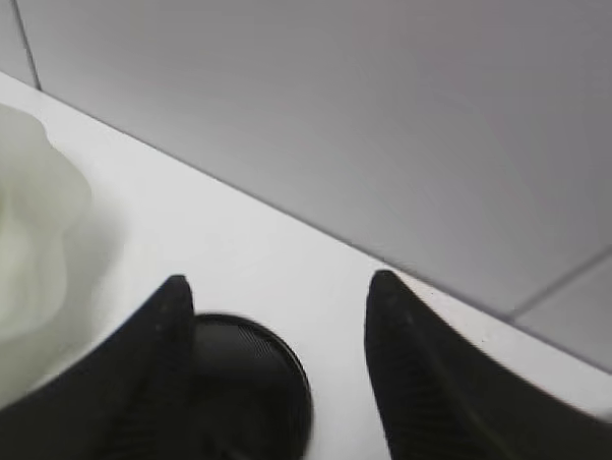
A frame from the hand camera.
Does the holder at (257,392) lie closer than 0.09 metres to the tips of the claw? True or false? -> False
